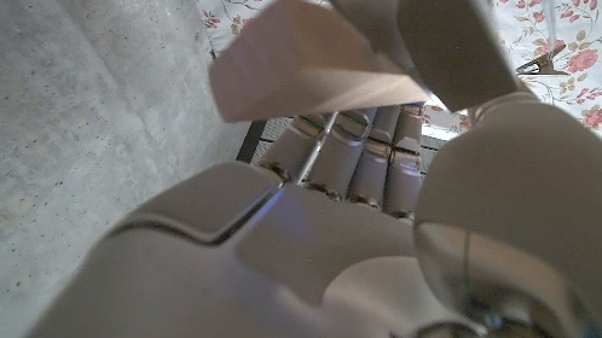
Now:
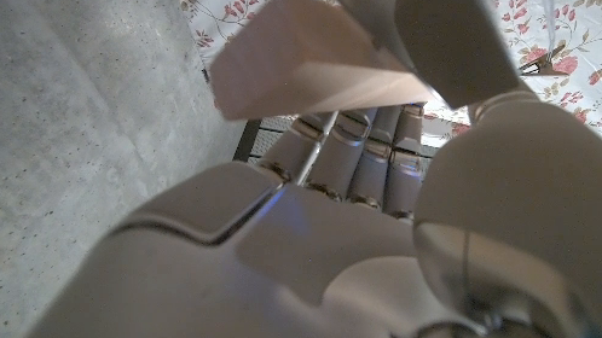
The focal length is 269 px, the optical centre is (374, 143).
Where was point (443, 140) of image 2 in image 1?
[449, 134]
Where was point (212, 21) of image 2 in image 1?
[218, 1]
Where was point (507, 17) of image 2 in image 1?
[521, 4]
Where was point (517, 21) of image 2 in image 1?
[533, 9]
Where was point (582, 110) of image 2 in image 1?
[600, 108]
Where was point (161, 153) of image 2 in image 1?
[170, 132]
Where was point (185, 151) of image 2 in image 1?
[195, 131]
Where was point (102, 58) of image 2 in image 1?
[110, 35]
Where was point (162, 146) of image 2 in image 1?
[172, 125]
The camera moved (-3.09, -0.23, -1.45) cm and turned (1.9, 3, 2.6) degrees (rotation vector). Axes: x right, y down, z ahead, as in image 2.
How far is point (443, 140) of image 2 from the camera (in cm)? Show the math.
Same point in image 1: (449, 134)
Lens distortion: small
Without the rotation = (449, 134) rotated by (-1.9, -3, -2.6) degrees = (434, 140)
Disparity in x = 434 - 443 = -9 px, too small to triangulate
Depth ≈ 90.9 cm
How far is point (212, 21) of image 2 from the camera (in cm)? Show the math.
Same point in image 1: (218, 1)
Lens distortion: small, but non-square pixels can throw off triangulation
Depth ≈ 68.5 cm
